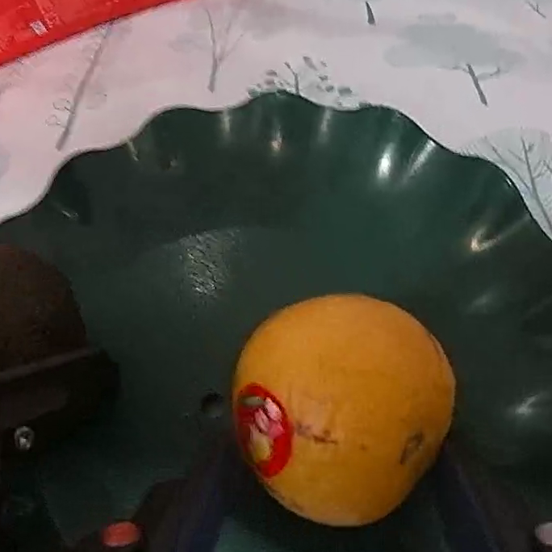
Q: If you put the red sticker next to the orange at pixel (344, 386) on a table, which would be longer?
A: The orange
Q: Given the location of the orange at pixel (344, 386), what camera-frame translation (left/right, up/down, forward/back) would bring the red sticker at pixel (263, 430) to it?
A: Right by 0.6 inches, up by 0.4 inches, back by 0.2 inches
